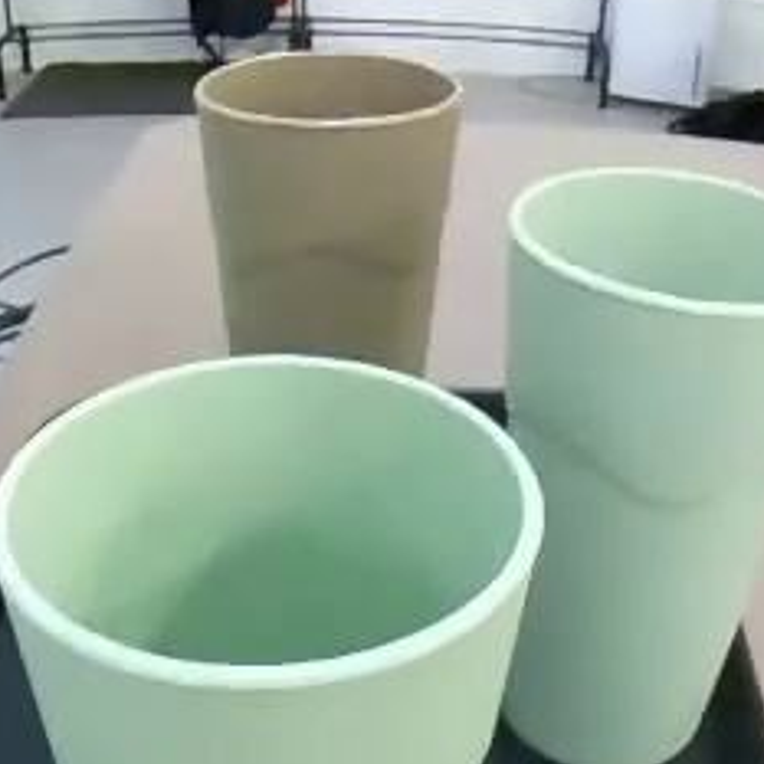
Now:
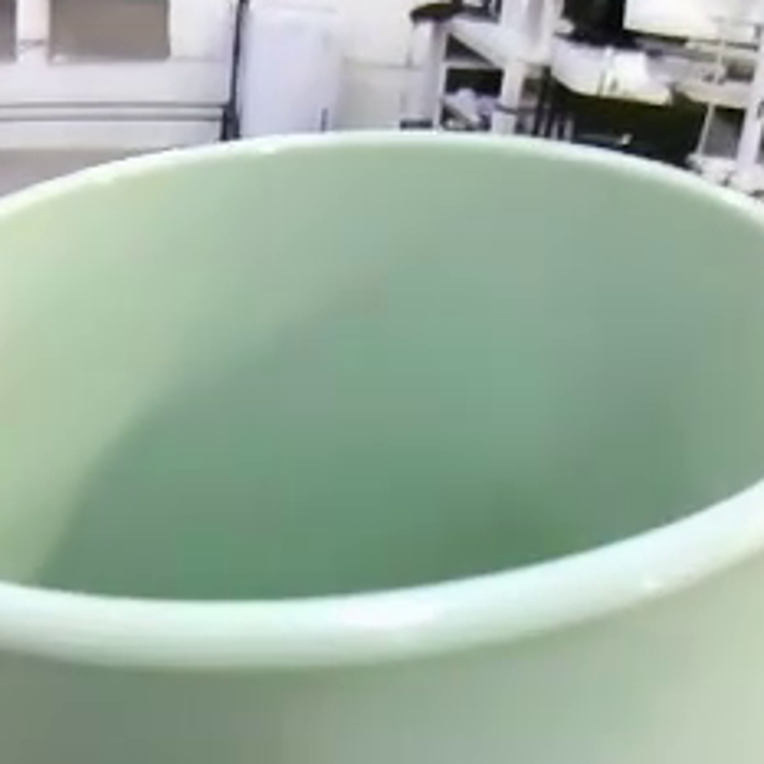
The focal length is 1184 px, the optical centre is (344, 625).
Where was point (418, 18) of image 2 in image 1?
out of view
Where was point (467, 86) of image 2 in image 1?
out of view
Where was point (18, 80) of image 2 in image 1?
out of view
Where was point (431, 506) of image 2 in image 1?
out of view
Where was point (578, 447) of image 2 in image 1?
out of view
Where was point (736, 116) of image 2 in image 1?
out of view
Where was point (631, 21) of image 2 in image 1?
out of view
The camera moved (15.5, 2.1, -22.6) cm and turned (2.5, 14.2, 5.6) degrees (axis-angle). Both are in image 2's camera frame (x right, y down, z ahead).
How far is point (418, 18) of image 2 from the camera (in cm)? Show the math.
Same point in image 1: out of view, so can't triangulate
Estimated depth ≈ 331.2 cm
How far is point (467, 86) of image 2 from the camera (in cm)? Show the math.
Same point in image 1: out of view, so can't triangulate
Estimated depth ≈ 333.8 cm
